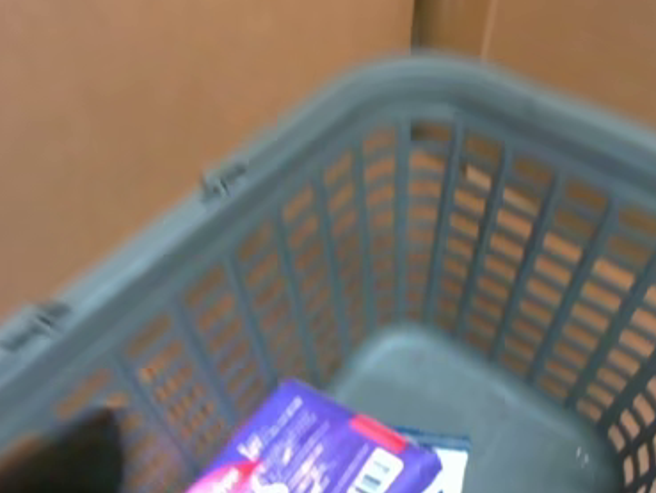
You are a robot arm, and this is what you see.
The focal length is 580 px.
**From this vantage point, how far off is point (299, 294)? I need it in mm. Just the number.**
377

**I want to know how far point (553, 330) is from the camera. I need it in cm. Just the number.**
40.7

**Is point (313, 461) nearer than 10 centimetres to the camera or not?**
nope

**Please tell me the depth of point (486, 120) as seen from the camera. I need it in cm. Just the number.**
33.6

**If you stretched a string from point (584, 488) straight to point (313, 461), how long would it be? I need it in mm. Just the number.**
218

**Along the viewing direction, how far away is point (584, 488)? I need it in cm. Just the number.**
41.9

